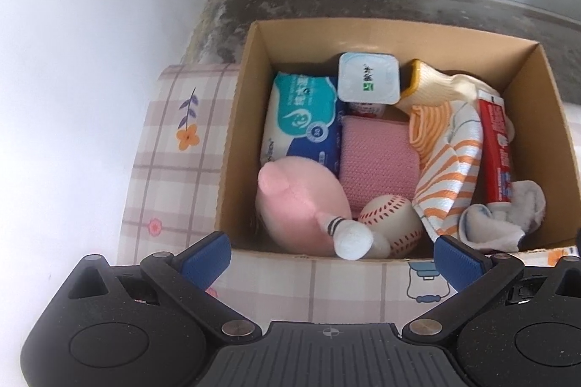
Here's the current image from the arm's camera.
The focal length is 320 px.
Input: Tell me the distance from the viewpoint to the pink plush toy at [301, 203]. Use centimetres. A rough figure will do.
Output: Roughly 23 centimetres from the viewpoint.
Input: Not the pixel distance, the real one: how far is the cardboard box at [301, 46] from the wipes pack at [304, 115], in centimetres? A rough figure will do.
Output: ~8 centimetres
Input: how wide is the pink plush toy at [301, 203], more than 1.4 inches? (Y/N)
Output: Y.
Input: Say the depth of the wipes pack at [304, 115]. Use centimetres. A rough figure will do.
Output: I'd estimate 31 centimetres.
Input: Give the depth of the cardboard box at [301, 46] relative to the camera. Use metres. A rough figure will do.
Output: Maybe 0.31 metres.
